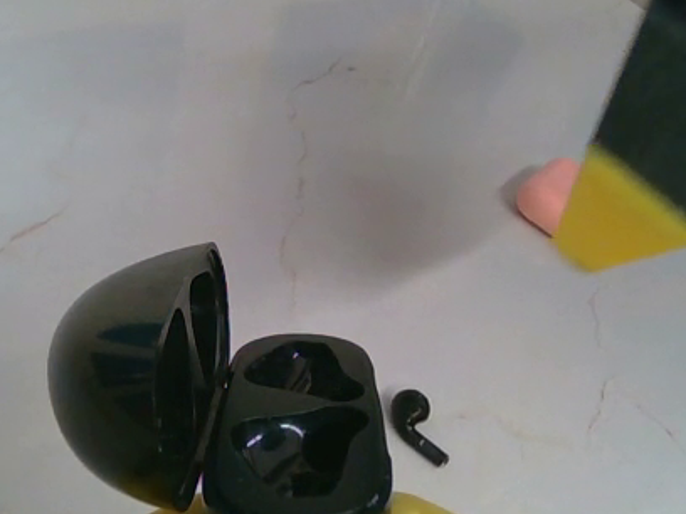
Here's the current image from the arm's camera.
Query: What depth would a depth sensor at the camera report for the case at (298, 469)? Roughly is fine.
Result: 8 cm
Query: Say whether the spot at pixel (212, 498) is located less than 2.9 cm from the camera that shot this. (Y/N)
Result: N
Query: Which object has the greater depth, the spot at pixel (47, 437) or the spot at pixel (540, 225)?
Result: The spot at pixel (540, 225)
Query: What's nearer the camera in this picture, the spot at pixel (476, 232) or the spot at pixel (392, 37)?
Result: The spot at pixel (476, 232)
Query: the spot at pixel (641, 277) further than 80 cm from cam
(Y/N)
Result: N
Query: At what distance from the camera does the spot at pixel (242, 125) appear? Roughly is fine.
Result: 37 cm
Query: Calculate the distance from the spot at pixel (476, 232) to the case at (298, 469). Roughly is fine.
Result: 30 cm
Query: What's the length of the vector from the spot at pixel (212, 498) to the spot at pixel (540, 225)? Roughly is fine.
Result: 35 cm
